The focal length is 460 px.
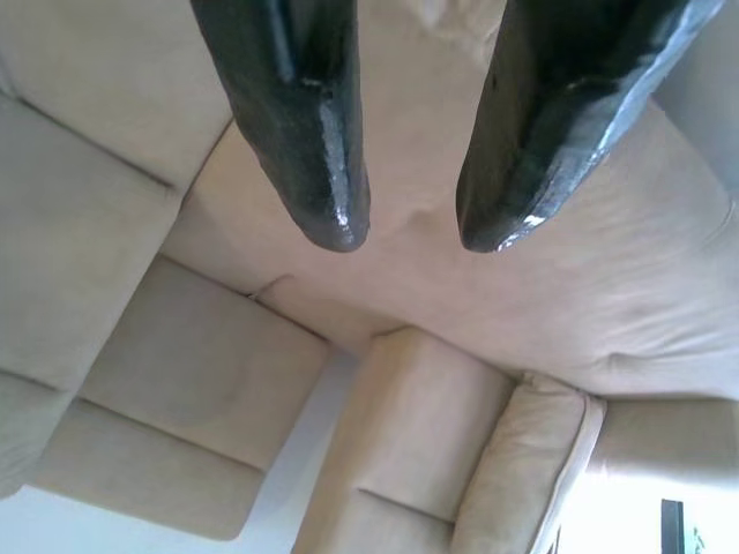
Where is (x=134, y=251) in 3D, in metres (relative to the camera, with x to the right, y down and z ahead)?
(-0.435, -0.060, 0.850)

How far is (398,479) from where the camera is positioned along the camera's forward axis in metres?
1.01

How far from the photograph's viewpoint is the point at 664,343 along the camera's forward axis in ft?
2.84

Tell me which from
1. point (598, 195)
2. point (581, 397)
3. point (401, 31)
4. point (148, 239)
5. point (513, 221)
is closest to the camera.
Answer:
point (513, 221)

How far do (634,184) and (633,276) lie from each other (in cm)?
21.5

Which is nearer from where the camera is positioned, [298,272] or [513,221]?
[513,221]

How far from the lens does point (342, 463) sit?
99.7cm

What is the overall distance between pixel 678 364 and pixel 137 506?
47.30 inches

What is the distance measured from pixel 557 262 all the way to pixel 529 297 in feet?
0.39

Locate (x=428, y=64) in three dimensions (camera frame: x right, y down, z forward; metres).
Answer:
(0.060, -0.222, 0.466)

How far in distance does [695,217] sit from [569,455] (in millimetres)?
664

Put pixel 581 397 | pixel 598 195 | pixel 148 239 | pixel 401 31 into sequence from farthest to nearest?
1. pixel 581 397
2. pixel 148 239
3. pixel 598 195
4. pixel 401 31

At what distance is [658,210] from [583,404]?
62.5cm

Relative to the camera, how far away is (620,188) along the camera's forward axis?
56.1 centimetres

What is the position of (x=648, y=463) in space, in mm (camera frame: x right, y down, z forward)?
(633, 410, 1039)

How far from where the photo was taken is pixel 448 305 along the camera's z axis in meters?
0.91

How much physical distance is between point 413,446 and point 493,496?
0.22 metres

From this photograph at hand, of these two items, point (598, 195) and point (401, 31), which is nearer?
point (401, 31)

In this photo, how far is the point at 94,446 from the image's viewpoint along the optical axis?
1001 mm

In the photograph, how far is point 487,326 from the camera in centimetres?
93.1

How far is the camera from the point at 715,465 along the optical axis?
0.94 metres

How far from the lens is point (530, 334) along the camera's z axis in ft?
3.01

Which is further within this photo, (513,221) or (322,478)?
(322,478)
